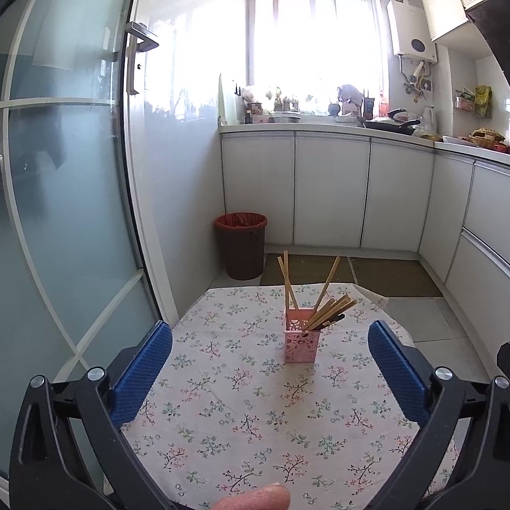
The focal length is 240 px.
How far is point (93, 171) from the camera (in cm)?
31.5
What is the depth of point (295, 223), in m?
1.379
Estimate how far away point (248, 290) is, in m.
0.730
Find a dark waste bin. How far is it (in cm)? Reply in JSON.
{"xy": [239, 231], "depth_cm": 112.1}
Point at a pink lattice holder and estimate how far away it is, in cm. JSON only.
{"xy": [301, 344], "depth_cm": 46.8}
